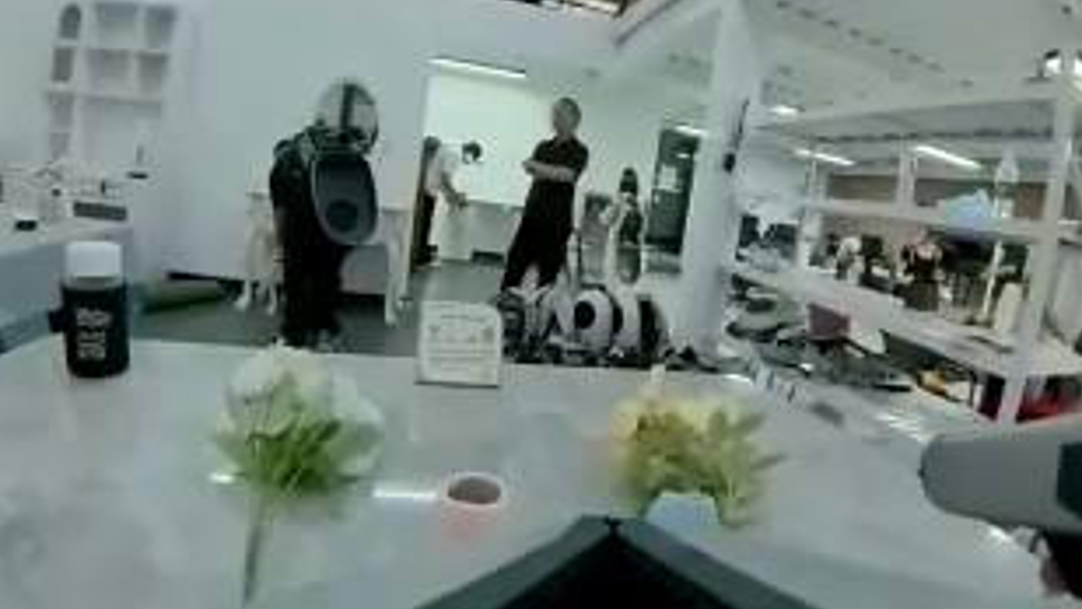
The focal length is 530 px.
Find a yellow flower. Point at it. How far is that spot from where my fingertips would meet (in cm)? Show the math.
Where the fingertips would meet: pixel (647, 501), depth: about 11.0 cm
Yellow flower: pixel (688, 442), depth: about 50.9 cm
Forward = object depth - fingertip depth = 50.9 - 11.0 = 39.9 cm
Right of the fingertips: about 6.8 cm
Down from the fingertips: about 13.1 cm
Distance = sqrt(forward^2 + right^2 + down^2) = sqrt(39.9^2 + 6.8^2 + 13.1^2) = 42.5 cm
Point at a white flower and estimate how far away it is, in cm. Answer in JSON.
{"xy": [299, 418], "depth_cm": 40.1}
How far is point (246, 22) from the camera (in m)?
2.90
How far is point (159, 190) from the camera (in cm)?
276.9
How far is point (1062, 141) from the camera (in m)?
1.25
